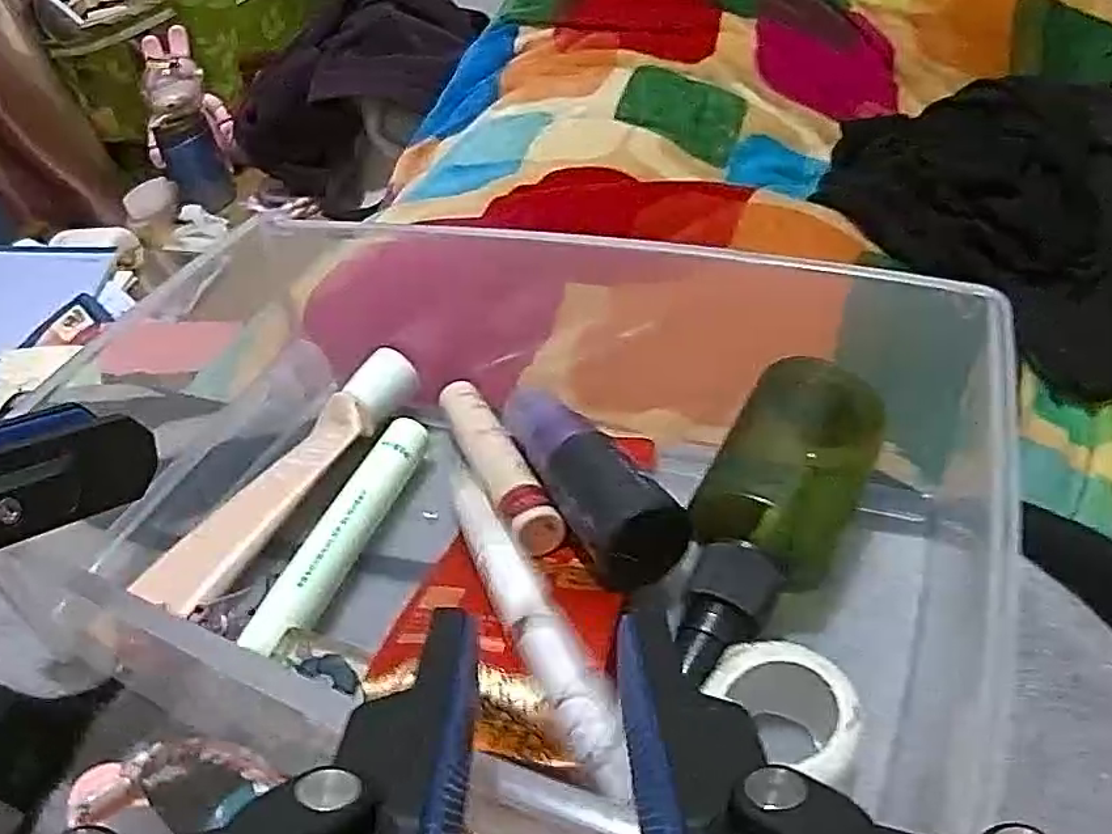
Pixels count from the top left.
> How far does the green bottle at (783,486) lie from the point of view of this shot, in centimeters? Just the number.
19.3
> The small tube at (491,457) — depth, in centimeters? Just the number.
24.7
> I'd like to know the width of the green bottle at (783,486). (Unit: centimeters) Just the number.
3.8
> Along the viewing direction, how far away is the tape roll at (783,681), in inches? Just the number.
6.6
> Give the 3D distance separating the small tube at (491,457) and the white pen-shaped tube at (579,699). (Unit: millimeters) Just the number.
98
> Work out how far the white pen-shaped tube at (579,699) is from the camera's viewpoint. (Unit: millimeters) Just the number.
165
